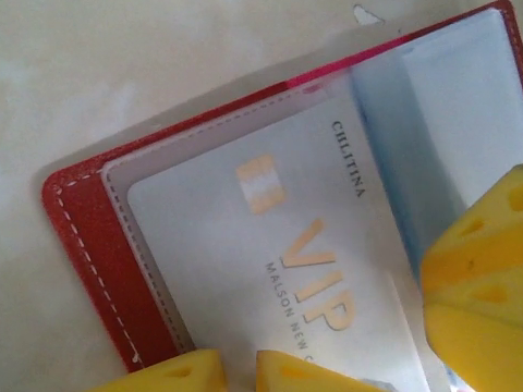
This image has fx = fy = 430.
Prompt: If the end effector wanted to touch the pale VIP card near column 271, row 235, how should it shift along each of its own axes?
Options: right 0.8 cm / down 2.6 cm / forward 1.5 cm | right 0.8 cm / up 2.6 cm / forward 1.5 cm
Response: right 0.8 cm / up 2.6 cm / forward 1.5 cm

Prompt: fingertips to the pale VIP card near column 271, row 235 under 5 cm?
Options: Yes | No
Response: Yes

